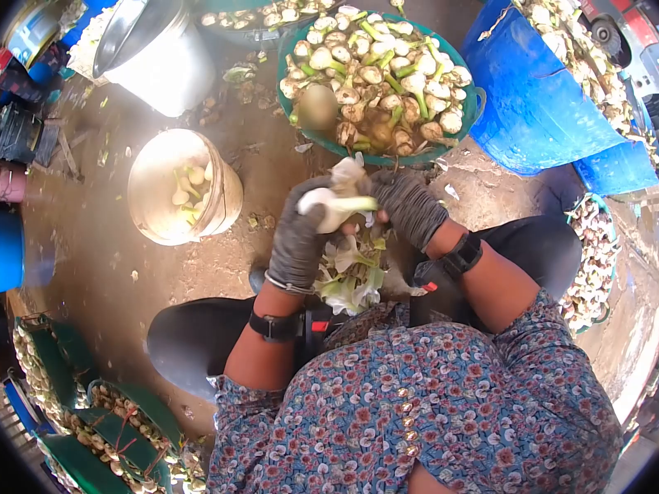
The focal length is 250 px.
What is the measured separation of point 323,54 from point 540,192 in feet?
3.071

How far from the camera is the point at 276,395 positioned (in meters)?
0.288

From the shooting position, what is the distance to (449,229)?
285 mm

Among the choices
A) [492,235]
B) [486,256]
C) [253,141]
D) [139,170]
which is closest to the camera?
[486,256]

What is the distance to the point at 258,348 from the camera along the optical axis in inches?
11.53

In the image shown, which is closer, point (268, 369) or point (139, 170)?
point (268, 369)

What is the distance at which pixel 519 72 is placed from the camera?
0.351m

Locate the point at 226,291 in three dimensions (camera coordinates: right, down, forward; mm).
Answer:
(-317, 138, 727)

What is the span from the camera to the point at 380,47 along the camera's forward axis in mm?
483

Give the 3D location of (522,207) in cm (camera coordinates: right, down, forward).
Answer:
(70.3, -13.3, 71.6)

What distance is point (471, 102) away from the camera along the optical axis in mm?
517

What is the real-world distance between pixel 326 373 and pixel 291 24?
2.683ft

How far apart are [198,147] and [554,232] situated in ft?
2.800

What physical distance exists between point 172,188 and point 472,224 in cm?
93.4

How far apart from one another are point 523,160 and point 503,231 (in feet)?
1.471

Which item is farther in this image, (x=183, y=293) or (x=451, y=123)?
(x=183, y=293)

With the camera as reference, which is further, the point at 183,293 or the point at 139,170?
the point at 183,293

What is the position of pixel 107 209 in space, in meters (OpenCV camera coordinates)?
(-0.891, -0.131, 0.710)

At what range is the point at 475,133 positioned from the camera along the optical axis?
67.0 cm

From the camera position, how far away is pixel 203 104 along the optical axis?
68.0 cm

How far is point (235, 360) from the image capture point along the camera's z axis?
300 millimetres

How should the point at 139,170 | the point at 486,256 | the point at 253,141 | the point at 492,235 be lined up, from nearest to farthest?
1. the point at 486,256
2. the point at 492,235
3. the point at 139,170
4. the point at 253,141

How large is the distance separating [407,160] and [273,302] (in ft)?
1.410
